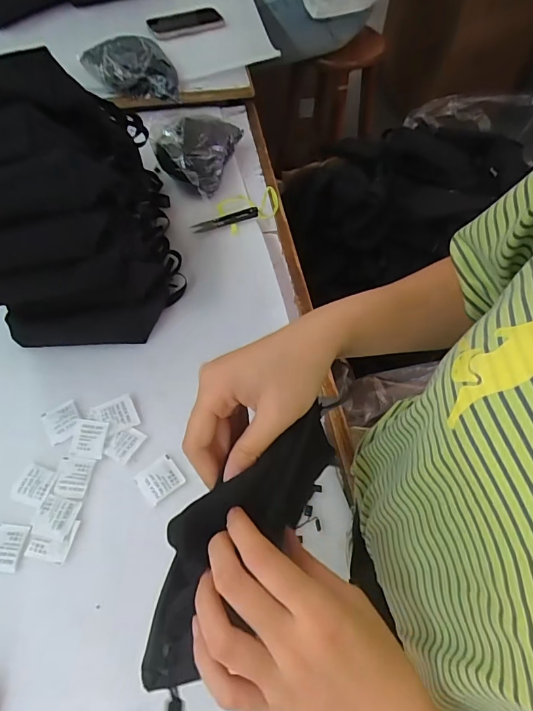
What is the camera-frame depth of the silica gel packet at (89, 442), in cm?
45.6
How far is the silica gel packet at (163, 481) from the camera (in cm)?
43.6
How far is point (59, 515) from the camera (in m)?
0.415
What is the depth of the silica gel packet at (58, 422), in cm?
47.1
